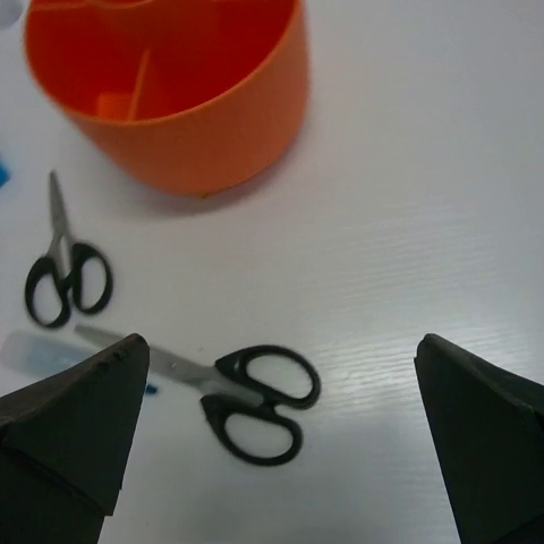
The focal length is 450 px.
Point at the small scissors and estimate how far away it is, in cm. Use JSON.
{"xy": [227, 385], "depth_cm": 25.1}
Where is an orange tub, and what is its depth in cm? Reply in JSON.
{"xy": [188, 90], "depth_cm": 24.4}
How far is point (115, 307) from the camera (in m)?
0.278
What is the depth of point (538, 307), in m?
0.245
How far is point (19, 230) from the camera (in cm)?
30.5
